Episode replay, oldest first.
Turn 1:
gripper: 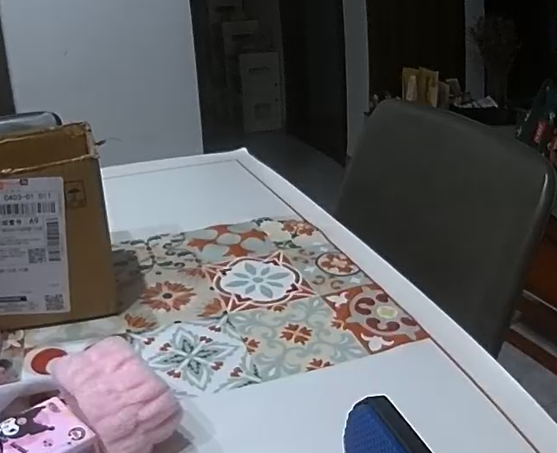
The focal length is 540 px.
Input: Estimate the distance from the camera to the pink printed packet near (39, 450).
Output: 27.4 cm
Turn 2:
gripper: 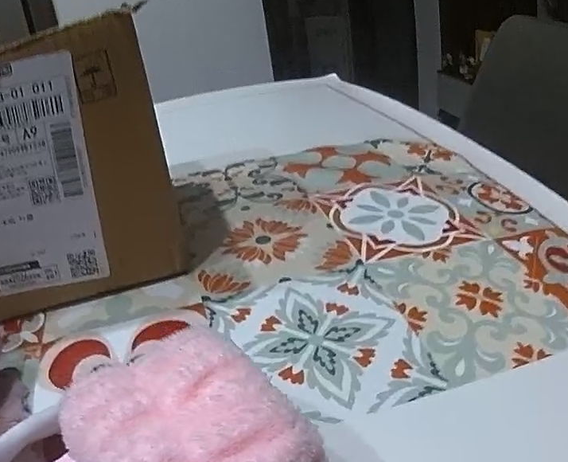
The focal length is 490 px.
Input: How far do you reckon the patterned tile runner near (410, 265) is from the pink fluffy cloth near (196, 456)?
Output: 19.8 cm
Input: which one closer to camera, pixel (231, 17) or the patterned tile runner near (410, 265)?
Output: the patterned tile runner near (410, 265)
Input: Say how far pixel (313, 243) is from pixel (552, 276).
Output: 14.5 cm
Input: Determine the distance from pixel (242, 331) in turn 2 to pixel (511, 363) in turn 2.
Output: 12.7 cm
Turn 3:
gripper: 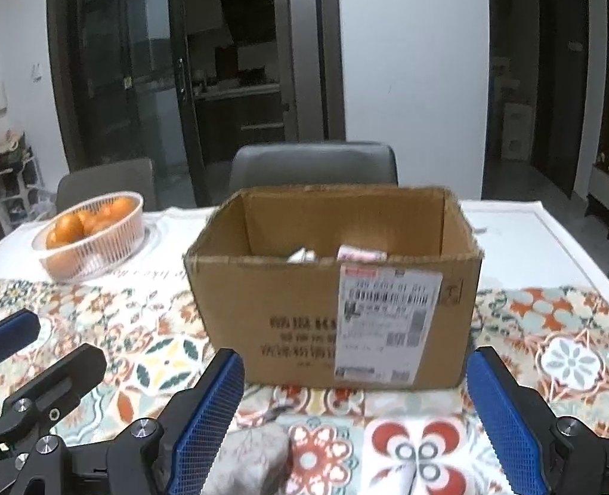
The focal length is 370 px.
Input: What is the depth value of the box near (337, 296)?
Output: 27.1 cm
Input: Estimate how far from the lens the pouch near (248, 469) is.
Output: 23.4 cm
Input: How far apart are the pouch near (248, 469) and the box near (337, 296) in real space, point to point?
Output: 14.9 cm
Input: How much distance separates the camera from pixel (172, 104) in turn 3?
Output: 163.7 cm
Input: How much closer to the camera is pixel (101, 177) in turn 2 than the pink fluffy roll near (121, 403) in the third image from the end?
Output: 5.6 cm
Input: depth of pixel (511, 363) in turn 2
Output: 20.0 cm
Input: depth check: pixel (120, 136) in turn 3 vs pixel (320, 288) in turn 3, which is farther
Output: pixel (120, 136) in turn 3
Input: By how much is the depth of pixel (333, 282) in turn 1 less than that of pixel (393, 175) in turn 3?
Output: 19.2 cm
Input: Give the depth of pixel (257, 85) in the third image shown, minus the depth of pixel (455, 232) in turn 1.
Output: 286.6 cm
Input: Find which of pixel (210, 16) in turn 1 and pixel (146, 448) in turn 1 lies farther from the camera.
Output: pixel (210, 16) in turn 1
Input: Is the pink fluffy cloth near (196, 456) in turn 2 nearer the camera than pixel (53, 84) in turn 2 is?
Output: yes
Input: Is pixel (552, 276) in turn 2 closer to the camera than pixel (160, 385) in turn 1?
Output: yes
